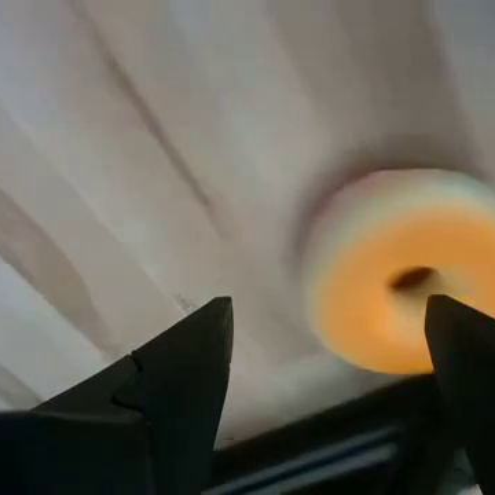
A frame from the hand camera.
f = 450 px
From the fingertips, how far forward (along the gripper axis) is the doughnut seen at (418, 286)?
Around 46 mm
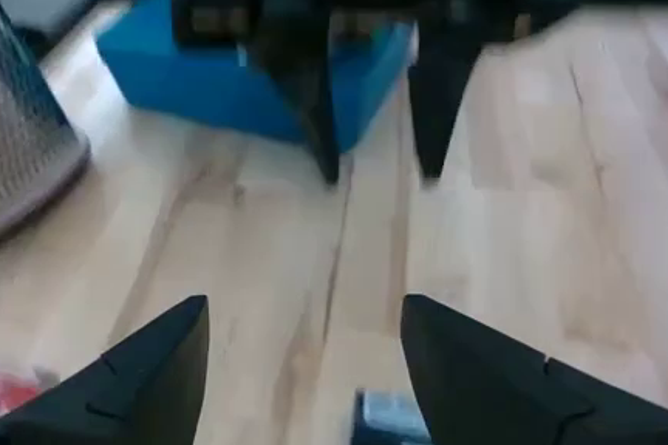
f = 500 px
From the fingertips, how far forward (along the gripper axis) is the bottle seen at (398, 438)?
Around 79 mm
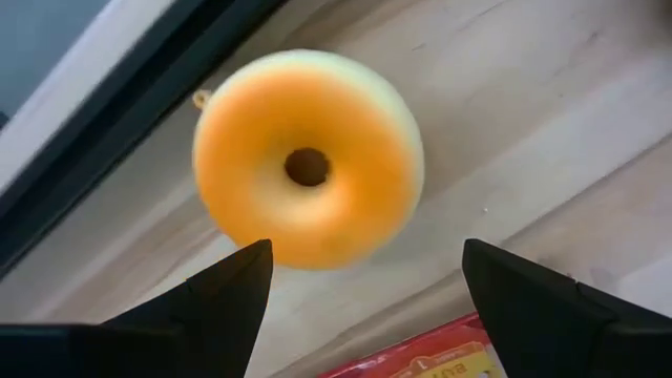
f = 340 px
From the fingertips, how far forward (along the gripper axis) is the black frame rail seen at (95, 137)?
Around 31 mm
